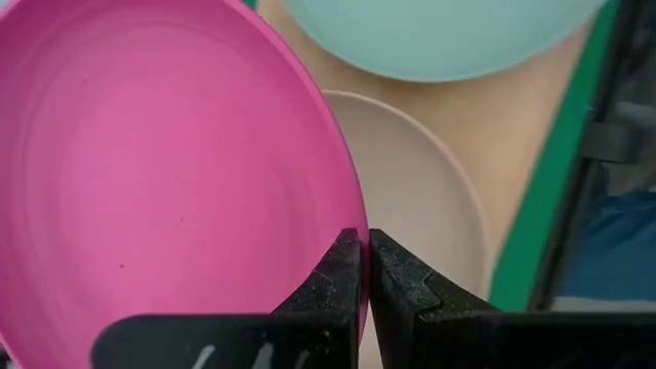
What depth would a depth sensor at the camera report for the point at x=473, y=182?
I'd say 201 millimetres.
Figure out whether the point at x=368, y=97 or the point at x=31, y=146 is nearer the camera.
The point at x=31, y=146 is closer to the camera.
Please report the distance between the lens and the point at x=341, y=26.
It's roughly 194 millimetres from the lens.
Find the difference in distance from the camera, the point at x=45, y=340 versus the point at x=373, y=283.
68 millimetres, approximately.
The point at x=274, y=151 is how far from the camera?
I'd estimate 122 millimetres.
